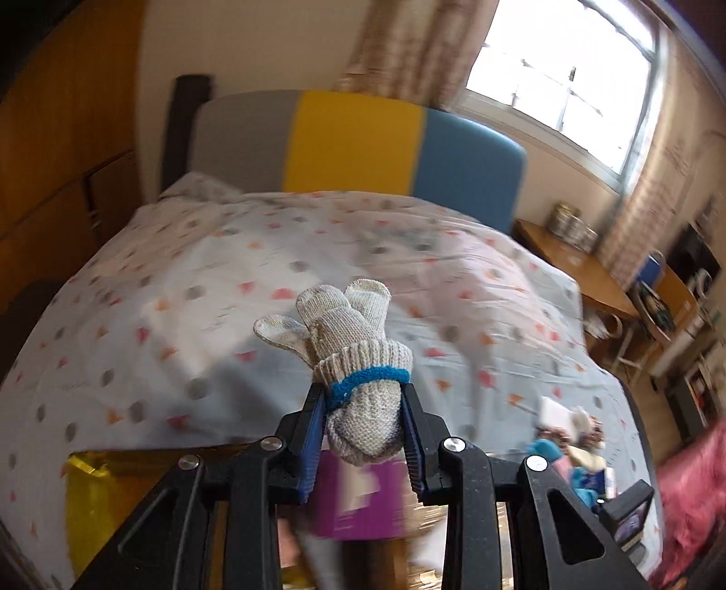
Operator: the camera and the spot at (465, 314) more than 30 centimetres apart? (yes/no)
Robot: Yes
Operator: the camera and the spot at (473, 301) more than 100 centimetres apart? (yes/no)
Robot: No
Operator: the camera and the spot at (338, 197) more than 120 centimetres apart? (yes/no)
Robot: No
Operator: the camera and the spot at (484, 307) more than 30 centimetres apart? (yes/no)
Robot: Yes
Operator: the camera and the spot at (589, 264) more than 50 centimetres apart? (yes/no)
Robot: Yes
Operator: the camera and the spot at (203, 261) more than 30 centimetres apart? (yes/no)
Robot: Yes
